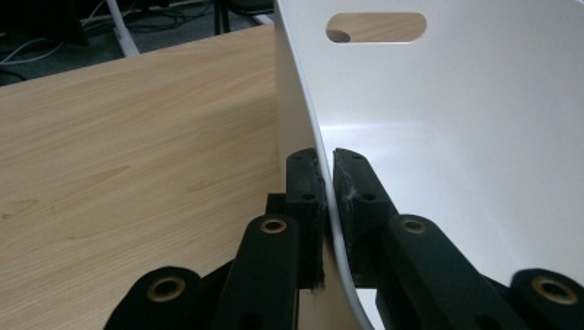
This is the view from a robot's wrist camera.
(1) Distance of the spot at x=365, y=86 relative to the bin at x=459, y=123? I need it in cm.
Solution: About 9.2 cm apart.
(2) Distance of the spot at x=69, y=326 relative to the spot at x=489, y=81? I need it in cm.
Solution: About 34.8 cm apart.
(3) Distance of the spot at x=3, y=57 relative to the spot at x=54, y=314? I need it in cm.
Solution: About 190.4 cm apart.
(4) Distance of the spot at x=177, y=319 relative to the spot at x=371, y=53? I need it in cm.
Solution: About 27.2 cm apart.
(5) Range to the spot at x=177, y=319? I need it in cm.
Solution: Looks like 5.2 cm.
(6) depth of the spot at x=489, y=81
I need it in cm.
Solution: I'd estimate 25.8 cm.
